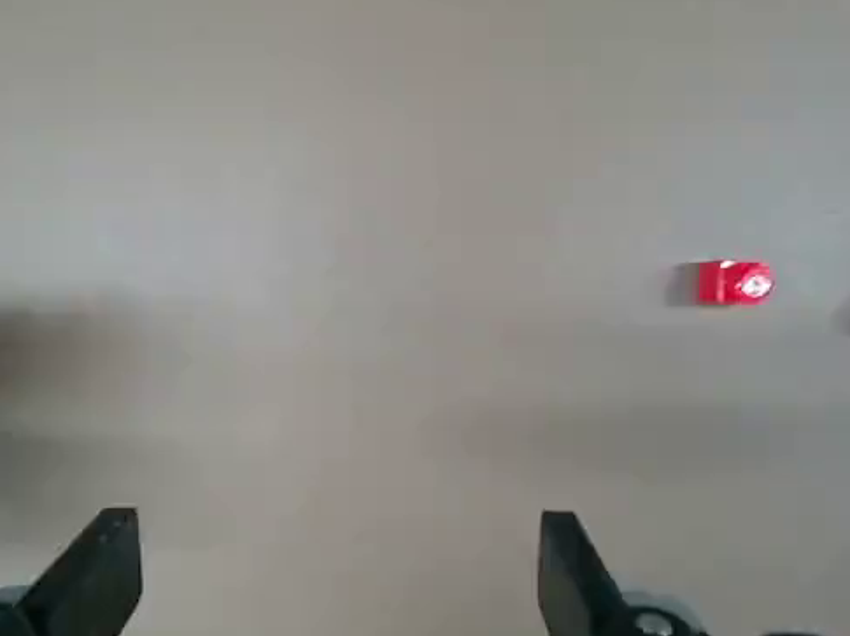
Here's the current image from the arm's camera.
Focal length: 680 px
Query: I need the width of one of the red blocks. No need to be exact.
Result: 0.03 meters
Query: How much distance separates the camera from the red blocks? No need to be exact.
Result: 0.49 meters
